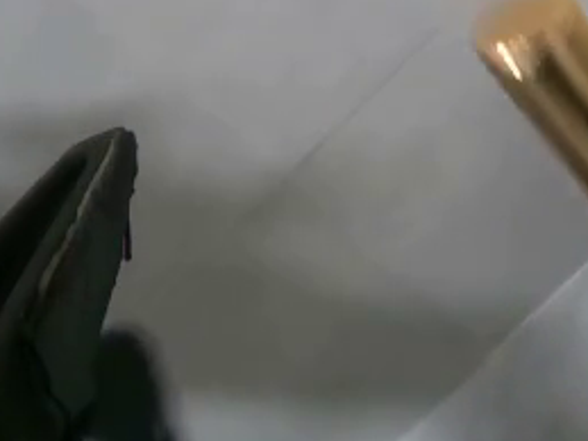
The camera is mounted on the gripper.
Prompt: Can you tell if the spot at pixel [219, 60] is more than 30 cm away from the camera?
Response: Yep

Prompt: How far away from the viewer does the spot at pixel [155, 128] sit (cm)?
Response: 60.4 cm

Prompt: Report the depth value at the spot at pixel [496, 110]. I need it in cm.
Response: 66.8 cm

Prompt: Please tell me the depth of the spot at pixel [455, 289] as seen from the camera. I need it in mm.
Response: 812 mm

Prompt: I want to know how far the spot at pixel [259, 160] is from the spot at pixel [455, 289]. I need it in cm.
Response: 29.5 cm

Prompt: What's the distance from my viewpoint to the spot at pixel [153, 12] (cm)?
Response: 54.8 cm

